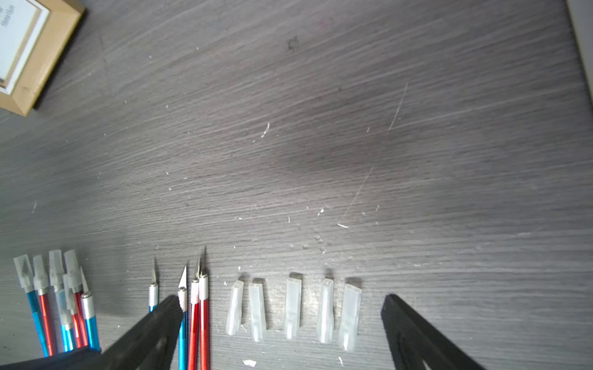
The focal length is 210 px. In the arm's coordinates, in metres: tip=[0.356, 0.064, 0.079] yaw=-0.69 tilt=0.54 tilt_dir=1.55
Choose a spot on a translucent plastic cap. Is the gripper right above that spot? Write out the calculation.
Translucent plastic cap: pixel (353, 293)
Where the gripper would land: (319, 253)
Offset right in the picture ~ 0.025 m
Offset up in the picture ~ -0.024 m
Picture right, in the arm's axes = (cos(yaw), sin(yaw)) = (cos(-0.69), sin(-0.69)) = (0.771, -0.637)
Picture up, in the arm's axes = (-sin(yaw), cos(yaw)) = (0.637, 0.771)
Move = offset right * picture right + offset up * picture up = 0.025 * (0.771, -0.637) + (-0.024) * (0.637, 0.771) = (0.004, -0.034) m
New position = tip + move = (0.356, 0.064) + (0.004, -0.034) = (0.360, 0.030) m
Length of the move = sqrt(0.004**2 + (-0.034)**2) = 0.034 m
Lined up (within 0.02 m)? 0.034 >= 0.02, so no
